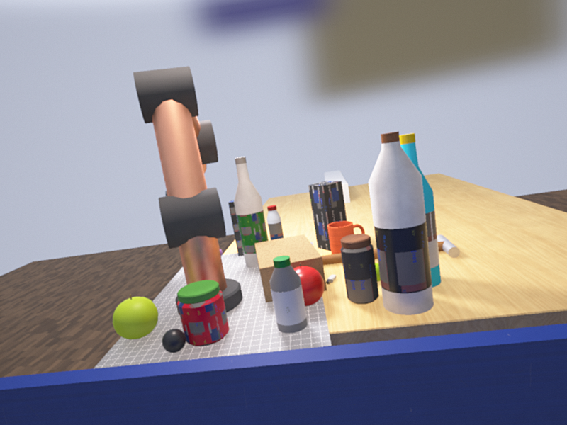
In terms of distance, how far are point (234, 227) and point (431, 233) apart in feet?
2.006

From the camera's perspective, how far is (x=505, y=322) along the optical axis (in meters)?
0.608

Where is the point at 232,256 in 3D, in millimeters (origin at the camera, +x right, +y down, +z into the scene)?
(-162, 137, 1195)

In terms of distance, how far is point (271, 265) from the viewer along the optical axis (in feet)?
2.604

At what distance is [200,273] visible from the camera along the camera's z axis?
77.9 cm

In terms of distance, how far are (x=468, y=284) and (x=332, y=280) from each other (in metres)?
0.274

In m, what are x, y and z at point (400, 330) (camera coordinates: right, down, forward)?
(0.192, 0.195, 0.627)

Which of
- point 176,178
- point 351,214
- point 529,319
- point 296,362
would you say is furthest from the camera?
point 351,214

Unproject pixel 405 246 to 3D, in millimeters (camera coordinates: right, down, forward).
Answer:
(203, 56, 632)

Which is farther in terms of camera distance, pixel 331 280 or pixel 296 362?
pixel 331 280

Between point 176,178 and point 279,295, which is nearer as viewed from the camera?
point 279,295

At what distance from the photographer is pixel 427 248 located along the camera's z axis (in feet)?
2.130

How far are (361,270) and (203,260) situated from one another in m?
0.317

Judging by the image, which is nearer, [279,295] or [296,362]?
[296,362]

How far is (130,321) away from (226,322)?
0.585ft

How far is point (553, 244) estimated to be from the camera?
0.864 metres

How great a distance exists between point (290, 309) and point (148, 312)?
275 millimetres

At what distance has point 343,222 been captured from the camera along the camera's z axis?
41.25 inches

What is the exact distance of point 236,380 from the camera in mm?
311

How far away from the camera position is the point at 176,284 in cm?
101.0

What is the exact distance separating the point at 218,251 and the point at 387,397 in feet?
1.821

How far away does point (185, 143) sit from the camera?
31.08 inches

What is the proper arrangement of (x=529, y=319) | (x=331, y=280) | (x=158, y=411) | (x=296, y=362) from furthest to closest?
(x=331, y=280)
(x=529, y=319)
(x=158, y=411)
(x=296, y=362)
